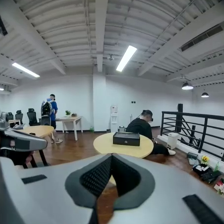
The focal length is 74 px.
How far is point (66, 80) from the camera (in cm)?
287.3
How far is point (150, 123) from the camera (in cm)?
351.5
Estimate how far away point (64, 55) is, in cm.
155.7
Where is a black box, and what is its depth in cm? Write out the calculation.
Pixel: (126, 138)
Endpoints: (113, 137), (139, 140)
Apparent size = √((139 - 113)² + (140 - 137)²) = 26 px
Actual size ≈ 23.1 cm
Depth = focal length × actual size / apparent size = 74 × 23.1 / 26 = 65.7 cm
